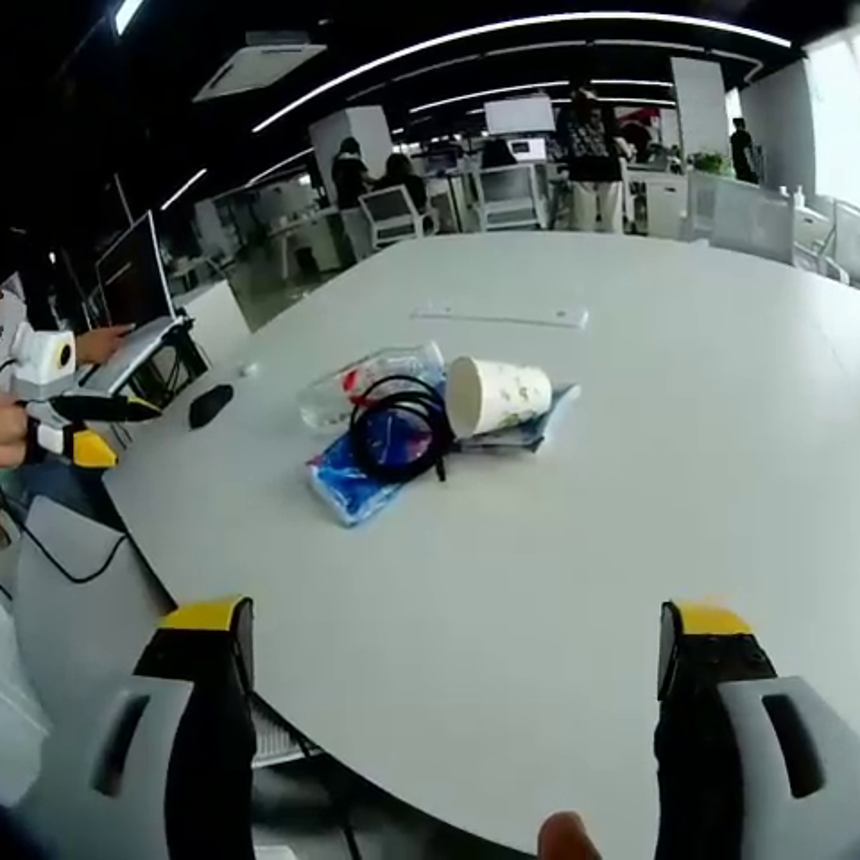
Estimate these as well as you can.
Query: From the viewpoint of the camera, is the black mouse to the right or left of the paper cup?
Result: left
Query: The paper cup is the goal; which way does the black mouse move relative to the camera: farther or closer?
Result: closer
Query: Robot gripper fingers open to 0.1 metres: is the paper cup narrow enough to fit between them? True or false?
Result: true
